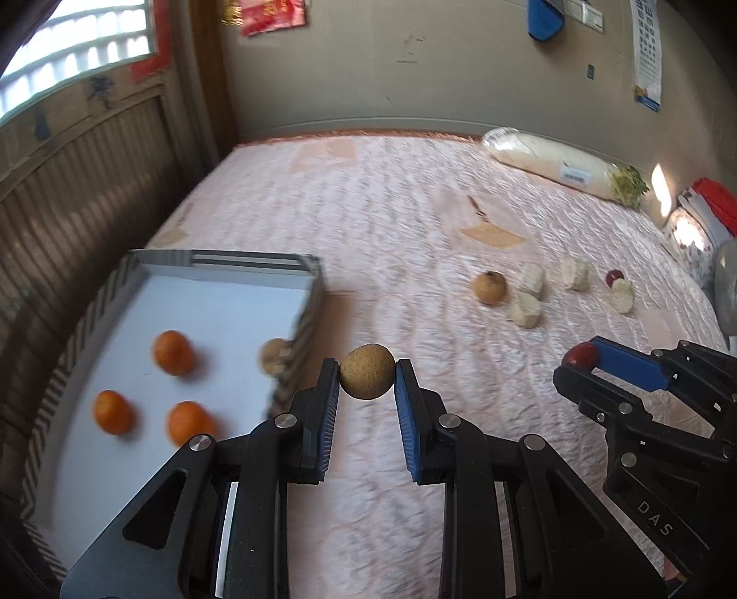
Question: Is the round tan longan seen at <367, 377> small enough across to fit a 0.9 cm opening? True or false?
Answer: false

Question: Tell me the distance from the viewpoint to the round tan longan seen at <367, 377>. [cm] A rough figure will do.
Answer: 11 cm

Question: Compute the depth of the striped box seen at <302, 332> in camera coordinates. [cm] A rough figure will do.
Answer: 17 cm

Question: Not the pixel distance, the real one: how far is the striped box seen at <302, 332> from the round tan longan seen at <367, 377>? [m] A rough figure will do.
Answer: 0.08 m

